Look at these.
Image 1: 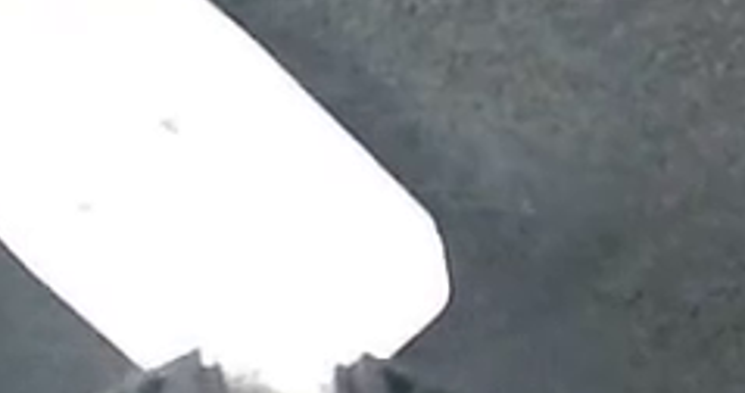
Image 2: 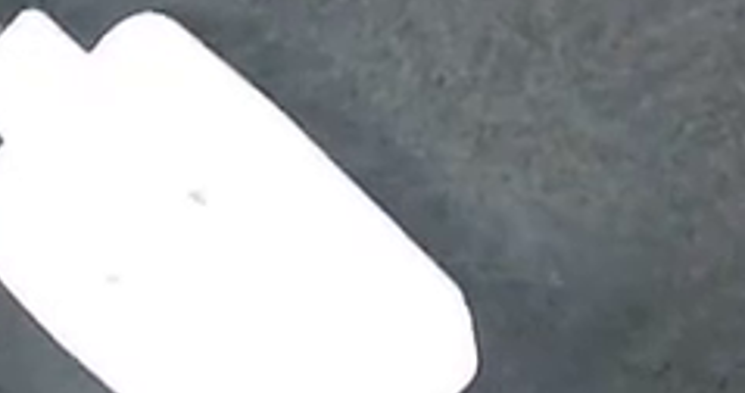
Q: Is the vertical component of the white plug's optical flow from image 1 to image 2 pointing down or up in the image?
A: down
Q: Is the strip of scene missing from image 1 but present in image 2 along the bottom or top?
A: top
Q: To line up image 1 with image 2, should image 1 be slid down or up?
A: down
